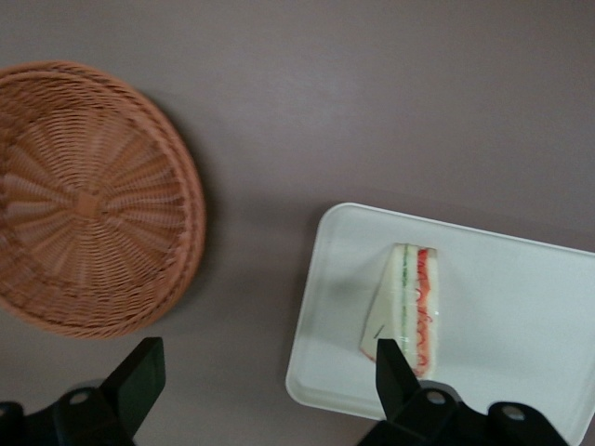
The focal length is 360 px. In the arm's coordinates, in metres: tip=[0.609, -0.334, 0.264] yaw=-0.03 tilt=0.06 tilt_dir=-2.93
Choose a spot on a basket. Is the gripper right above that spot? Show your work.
Basket: at (104, 217)
Spot straight below the gripper: (302, 232)
Error right in the image ~ -0.228 m
Error up in the image ~ 0.020 m
Image right, in the arm's axes = (cos(yaw), sin(yaw)) = (cos(-0.03), sin(-0.03)) = (1.000, -0.030)
Image up, in the arm's axes = (-sin(yaw), cos(yaw)) = (0.030, 1.000)
Move = error right * image right + error up * image up = -0.228 * (1.000, -0.030) + 0.020 * (0.030, 1.000) = (-0.227, 0.027) m
New position = tip + move = (0.609, -0.334) + (-0.227, 0.027) = (0.382, -0.307) m
Length of the move = sqrt((-0.227)**2 + 0.027**2) = 0.229 m
Lined up (within 0.02 m)? 0.229 >= 0.02, so no
